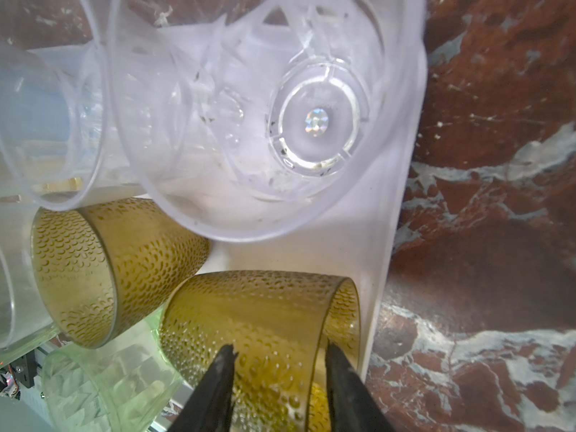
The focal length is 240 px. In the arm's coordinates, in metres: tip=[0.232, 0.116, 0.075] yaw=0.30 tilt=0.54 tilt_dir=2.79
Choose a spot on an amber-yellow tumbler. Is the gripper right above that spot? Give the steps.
Amber-yellow tumbler: at (283, 380)
Where the gripper would land: (274, 357)
Offset right in the picture ≈ 0.009 m
Offset up in the picture ≈ 0.002 m
Picture right, in the arm's axes = (cos(yaw), sin(yaw)) = (cos(0.30), sin(0.30)) = (0.955, 0.296)
Picture up, in the arm's axes = (-sin(yaw), cos(yaw)) = (-0.296, 0.955)
Move = offset right × picture right + offset up × picture up = 0.009 × (0.955, 0.296) + 0.002 × (-0.296, 0.955) = (0.008, 0.005) m
Target = tip + move = (0.232, 0.116) + (0.008, 0.005) = (0.240, 0.121) m
Distance to move = √(0.008² + 0.005²) = 0.009 m
Lined up (within 0.02 m)? 0.009 < 0.02, so yes
